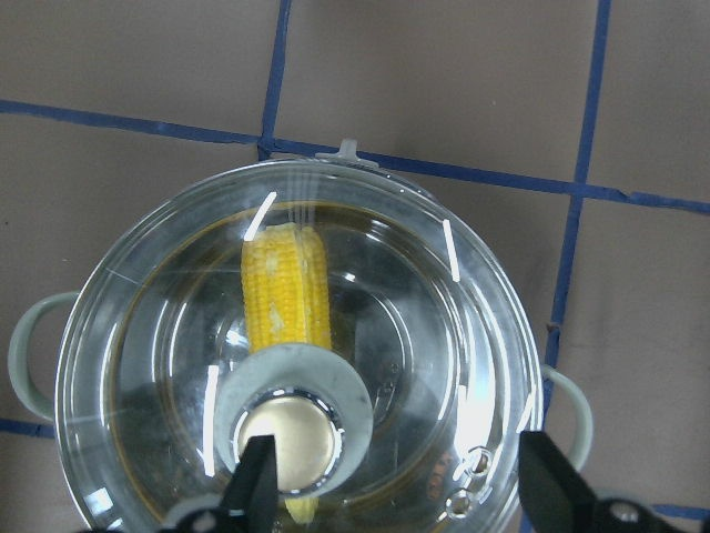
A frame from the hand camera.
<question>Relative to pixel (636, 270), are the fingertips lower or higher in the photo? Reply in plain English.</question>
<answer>In the photo, the fingertips appear lower than pixel (636, 270).</answer>
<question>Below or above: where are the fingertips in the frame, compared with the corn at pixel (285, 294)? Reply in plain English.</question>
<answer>The fingertips appear below the corn at pixel (285, 294) in the frame.</answer>
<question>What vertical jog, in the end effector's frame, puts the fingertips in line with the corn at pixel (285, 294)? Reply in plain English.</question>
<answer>The TCP, moving up or down in the tool frame to center on the corn at pixel (285, 294), needs to go 3.0 cm up.</answer>
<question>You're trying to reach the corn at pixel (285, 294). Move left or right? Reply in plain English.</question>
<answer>For alignment with the corn at pixel (285, 294), the direction of travel is left.</answer>
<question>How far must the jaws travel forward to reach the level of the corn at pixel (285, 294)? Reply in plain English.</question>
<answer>The axial distance from the jaws to the corn at pixel (285, 294) is 13.5 cm.</answer>
